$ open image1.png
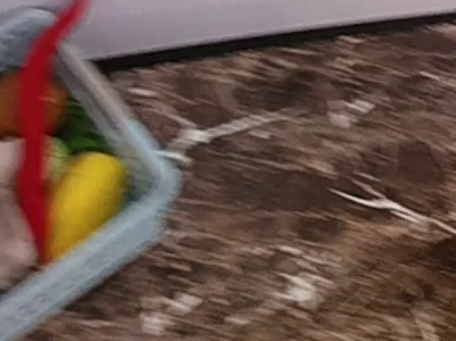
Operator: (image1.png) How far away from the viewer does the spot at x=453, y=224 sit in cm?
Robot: 45.2
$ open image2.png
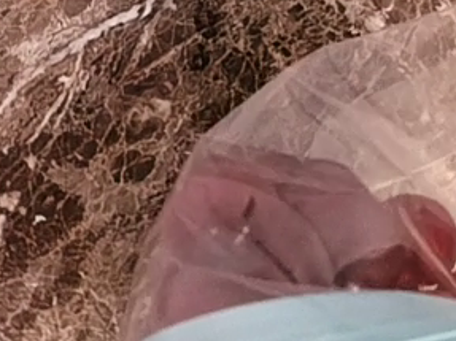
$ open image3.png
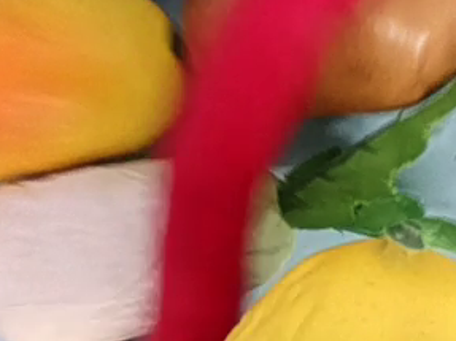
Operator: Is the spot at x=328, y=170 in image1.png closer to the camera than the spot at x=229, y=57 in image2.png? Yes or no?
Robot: no
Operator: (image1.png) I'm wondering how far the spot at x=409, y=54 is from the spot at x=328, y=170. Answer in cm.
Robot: 18.0
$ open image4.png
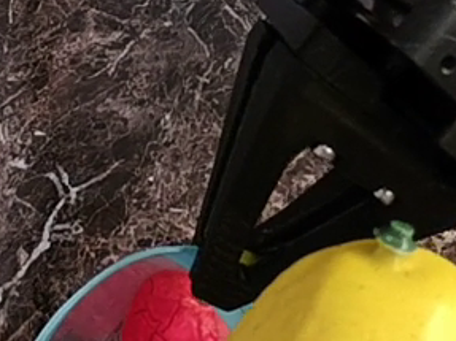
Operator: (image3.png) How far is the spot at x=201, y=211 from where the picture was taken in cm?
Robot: 12.8
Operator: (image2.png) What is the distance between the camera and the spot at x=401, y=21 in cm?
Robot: 25.2
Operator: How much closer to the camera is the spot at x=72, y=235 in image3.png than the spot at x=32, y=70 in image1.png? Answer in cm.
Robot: 23.5
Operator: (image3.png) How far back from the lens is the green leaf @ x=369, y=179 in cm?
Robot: 14.4
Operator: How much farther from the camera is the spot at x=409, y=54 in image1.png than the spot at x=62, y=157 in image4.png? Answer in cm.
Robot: 15.2
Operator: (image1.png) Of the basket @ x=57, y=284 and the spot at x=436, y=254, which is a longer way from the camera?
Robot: spot at x=436, y=254
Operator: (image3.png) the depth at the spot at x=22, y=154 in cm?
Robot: 15.2
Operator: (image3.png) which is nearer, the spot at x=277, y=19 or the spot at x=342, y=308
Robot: spot at x=342, y=308
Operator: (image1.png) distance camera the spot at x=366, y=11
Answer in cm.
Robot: 58.0
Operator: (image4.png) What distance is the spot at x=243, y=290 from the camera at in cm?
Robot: 15.6
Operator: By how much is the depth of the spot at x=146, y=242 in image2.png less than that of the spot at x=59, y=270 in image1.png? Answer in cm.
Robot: 11.3
